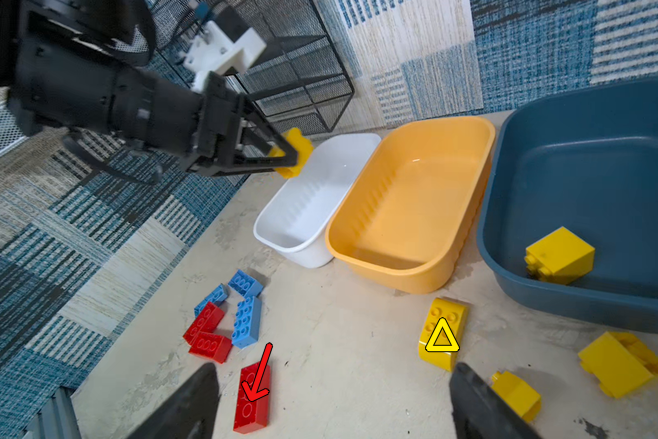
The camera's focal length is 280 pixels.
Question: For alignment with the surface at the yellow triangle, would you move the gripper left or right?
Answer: right

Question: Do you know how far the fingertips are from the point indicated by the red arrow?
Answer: 28.6 cm

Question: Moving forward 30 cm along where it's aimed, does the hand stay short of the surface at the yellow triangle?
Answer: no

